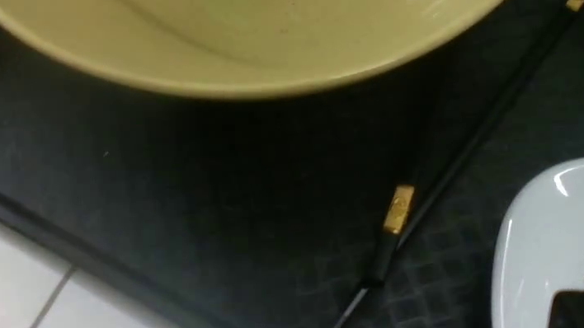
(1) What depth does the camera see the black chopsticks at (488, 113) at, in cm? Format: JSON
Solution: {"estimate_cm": 30.1}
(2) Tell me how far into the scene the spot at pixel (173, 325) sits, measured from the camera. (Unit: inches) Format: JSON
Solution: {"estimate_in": 10.7}
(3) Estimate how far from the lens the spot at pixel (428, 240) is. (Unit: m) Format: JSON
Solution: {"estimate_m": 0.279}
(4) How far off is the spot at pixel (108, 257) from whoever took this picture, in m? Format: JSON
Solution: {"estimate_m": 0.284}
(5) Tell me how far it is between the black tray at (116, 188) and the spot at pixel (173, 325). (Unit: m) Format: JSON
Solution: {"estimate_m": 0.060}
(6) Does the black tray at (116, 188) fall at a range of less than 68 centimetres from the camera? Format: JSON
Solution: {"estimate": true}
